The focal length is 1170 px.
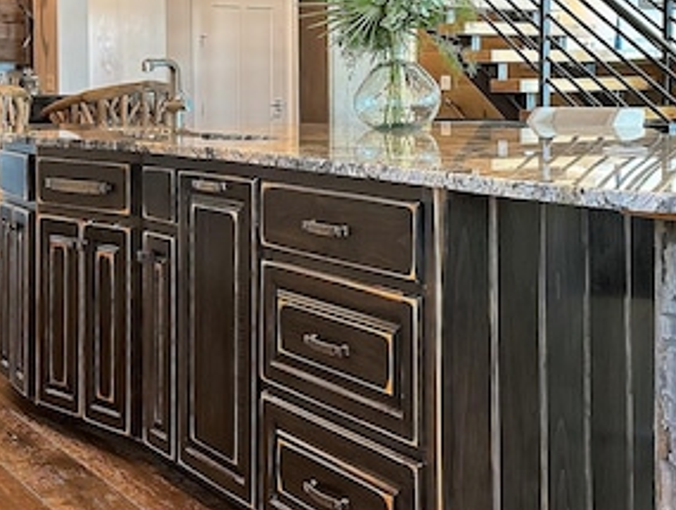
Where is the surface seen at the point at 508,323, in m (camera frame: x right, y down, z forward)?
(0.29, 0.12, 1.96)

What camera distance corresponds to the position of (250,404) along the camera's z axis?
2486 millimetres

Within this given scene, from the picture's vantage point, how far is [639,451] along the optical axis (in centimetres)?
216

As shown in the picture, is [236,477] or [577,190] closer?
[577,190]

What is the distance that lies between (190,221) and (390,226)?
33.0 inches

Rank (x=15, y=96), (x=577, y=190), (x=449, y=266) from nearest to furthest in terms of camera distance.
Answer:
(x=577, y=190) → (x=449, y=266) → (x=15, y=96)

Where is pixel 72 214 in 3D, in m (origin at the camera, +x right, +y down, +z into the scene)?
(-0.73, -0.11, 3.26)

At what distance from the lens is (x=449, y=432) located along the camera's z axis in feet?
6.28

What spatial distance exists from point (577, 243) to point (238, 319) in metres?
0.81

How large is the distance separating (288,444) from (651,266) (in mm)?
796

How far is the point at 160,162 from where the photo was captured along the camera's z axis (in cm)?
285

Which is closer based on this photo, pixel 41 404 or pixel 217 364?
pixel 217 364

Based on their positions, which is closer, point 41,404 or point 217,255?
point 217,255

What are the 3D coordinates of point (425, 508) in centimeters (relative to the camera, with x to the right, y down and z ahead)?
(15, 42, 194)

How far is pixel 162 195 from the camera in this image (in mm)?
2850

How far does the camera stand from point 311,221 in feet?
7.29

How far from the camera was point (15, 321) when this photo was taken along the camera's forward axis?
12.0ft

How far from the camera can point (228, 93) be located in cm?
997

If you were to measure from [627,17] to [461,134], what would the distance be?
3800 millimetres

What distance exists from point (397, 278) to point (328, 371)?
1.01 ft

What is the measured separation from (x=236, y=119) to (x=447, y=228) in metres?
8.33

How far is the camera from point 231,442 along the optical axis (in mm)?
2568

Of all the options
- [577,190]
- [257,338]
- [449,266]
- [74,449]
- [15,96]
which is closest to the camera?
[577,190]
